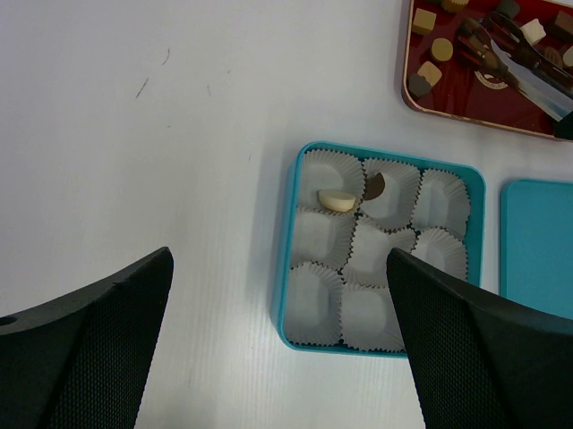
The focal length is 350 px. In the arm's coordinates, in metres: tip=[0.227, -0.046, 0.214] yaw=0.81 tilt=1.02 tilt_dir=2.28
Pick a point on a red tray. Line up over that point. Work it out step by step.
Red tray: at (470, 96)
Going straight down, the gripper lands at: (250, 263)
Gap right in the picture ≈ 0.247 m
Gap up in the picture ≈ 0.188 m
Picture right, in the arm's axes = (cos(yaw), sin(yaw)) = (cos(0.81), sin(0.81)) = (0.689, 0.724)
Picture up, in the arm's axes = (-sin(yaw), cos(yaw)) = (-0.724, 0.689)
Move = gap right * picture right + gap up * picture up = 0.247 * (0.689, 0.724) + 0.188 * (-0.724, 0.689) = (0.034, 0.308) m
Target = tip + move = (0.227, -0.046) + (0.034, 0.308) = (0.261, 0.262) m
Distance to move = sqrt(0.034^2 + 0.308^2) = 0.310 m
Lined up already (within 0.02 m)? 0.310 >= 0.02, so no
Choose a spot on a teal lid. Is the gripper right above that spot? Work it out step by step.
Teal lid: at (535, 207)
Going straight down, the gripper lands at: (250, 263)
Gap right in the picture ≈ 0.323 m
Gap up in the picture ≈ 0.061 m
Picture right, in the arm's axes = (cos(yaw), sin(yaw)) = (cos(0.81), sin(0.81)) = (0.689, 0.724)
Picture up, in the arm's axes = (-sin(yaw), cos(yaw)) = (-0.724, 0.689)
Move = gap right * picture right + gap up * picture up = 0.323 * (0.689, 0.724) + 0.061 * (-0.724, 0.689) = (0.178, 0.276) m
Target = tip + move = (0.227, -0.046) + (0.178, 0.276) = (0.405, 0.230) m
Distance to move = sqrt(0.178^2 + 0.276^2) = 0.328 m
Lined up (within 0.02 m)? 0.328 >= 0.02, so no
